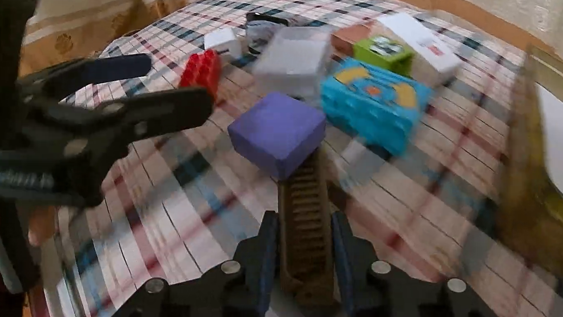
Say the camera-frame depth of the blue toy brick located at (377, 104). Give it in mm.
Roughly 140 mm.

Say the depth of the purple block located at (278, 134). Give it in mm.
Roughly 124 mm.

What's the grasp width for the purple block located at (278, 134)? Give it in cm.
Roughly 4.2 cm.

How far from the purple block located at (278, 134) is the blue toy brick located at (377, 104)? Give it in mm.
Roughly 60 mm.

